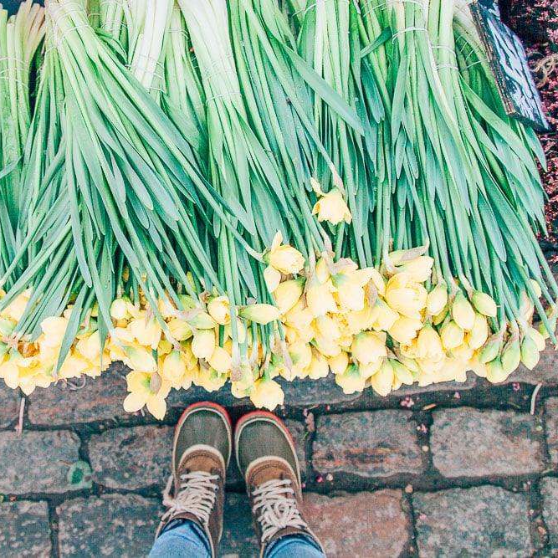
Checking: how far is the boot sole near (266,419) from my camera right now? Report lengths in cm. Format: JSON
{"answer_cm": 114.1}
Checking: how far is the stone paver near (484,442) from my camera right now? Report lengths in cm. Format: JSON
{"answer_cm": 111.7}
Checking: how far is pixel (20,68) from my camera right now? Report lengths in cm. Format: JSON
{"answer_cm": 85.0}
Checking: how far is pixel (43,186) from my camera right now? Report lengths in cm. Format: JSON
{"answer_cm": 78.9}
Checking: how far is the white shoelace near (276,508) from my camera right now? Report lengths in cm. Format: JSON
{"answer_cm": 104.2}
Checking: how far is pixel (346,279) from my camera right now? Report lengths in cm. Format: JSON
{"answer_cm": 70.3}
